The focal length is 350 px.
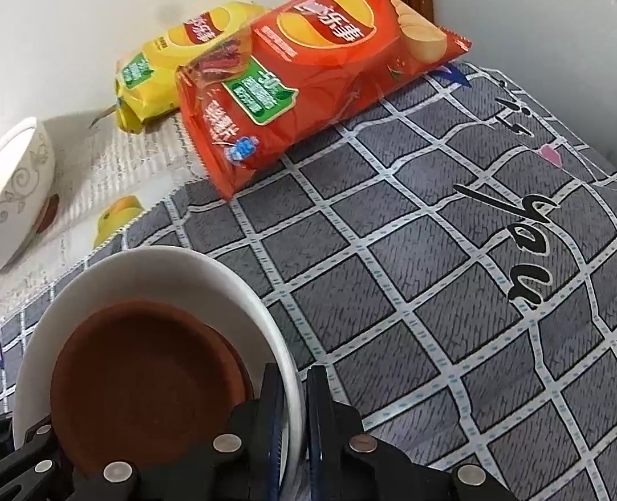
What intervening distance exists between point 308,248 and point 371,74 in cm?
11.6

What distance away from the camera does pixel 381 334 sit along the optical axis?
0.486 ft

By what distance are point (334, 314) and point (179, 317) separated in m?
0.075

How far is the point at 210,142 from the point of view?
0.652ft

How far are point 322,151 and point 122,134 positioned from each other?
21.7 cm

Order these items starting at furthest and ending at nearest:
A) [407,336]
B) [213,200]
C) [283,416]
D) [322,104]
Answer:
1. [213,200]
2. [322,104]
3. [407,336]
4. [283,416]

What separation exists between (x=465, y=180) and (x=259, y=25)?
0.543ft

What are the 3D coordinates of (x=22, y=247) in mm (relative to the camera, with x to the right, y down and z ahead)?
(-279, -12, 261)

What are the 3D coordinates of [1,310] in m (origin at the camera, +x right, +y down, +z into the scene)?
(-0.275, 0.046, 0.224)

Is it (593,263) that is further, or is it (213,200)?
(213,200)

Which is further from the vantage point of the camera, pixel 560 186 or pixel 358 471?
pixel 560 186

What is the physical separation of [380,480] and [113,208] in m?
0.250

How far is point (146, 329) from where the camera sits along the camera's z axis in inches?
4.39

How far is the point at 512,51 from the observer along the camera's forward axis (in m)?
0.302

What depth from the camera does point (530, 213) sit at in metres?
0.151

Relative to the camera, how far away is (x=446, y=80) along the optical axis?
0.739 feet

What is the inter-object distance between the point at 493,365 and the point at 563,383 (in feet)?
0.139

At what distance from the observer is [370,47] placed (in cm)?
19.1

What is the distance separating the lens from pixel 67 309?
0.121 m

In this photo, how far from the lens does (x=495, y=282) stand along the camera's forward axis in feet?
0.449

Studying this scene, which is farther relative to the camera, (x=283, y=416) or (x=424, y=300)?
(x=424, y=300)

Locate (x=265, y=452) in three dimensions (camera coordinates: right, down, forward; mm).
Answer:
(-10, 46, 71)

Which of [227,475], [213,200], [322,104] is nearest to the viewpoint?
[227,475]
